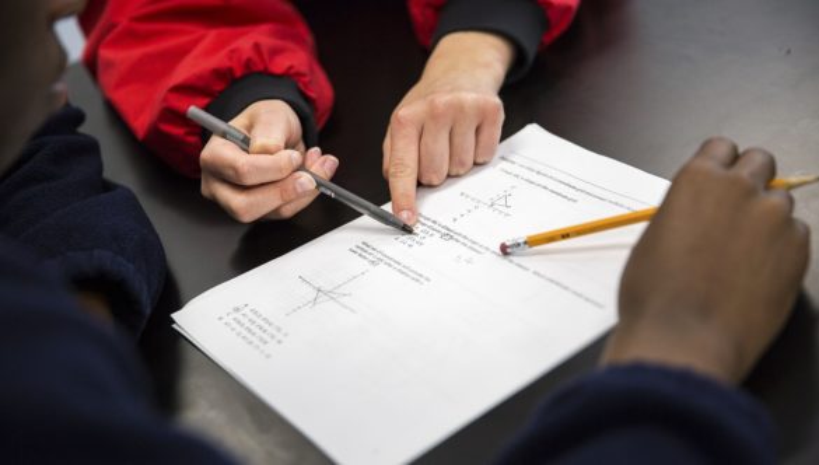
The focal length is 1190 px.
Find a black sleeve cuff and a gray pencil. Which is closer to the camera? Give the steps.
Black sleeve cuff: pixel (261, 93), depth ≈ 68.1 cm
Gray pencil: pixel (319, 181), depth ≈ 61.0 cm
Depths: 61.0 < 68.1
Closer to the camera: gray pencil
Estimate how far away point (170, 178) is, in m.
0.681
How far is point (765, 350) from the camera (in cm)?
47.0
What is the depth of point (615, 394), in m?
0.421
